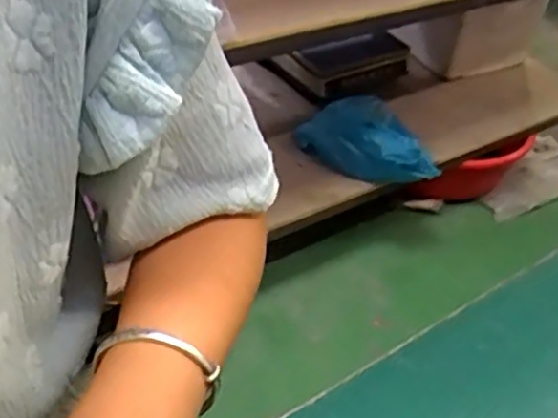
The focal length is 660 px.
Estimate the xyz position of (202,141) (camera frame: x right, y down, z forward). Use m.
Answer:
(-0.038, -0.033, 0.323)

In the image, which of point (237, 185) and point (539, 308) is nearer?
point (237, 185)

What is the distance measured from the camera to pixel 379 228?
1500 millimetres

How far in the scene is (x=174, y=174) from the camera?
323 millimetres

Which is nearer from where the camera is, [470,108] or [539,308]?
[539,308]

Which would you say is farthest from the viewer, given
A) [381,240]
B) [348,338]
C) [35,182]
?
[381,240]

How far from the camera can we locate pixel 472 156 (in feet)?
4.692

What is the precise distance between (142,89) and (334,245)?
3.950ft

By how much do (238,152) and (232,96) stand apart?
29 millimetres

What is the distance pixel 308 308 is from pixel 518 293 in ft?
2.853

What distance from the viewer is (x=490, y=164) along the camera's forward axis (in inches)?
55.44

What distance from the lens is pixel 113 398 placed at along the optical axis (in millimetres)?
261

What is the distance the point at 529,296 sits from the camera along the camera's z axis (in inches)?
16.02

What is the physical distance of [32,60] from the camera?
0.233 metres

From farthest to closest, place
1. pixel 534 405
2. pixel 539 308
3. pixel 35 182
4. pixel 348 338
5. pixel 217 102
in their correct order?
1. pixel 348 338
2. pixel 539 308
3. pixel 534 405
4. pixel 217 102
5. pixel 35 182

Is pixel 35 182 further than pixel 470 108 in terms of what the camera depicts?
No

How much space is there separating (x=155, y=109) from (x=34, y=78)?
0.144 feet

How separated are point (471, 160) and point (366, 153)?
0.287 metres

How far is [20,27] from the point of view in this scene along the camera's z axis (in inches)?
8.93

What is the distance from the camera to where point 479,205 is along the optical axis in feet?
5.136

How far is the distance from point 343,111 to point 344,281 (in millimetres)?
341

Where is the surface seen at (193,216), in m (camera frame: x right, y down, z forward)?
(-0.043, 0.004, 0.334)

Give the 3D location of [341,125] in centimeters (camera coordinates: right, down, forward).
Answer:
(12.5, -16.6, 130.6)
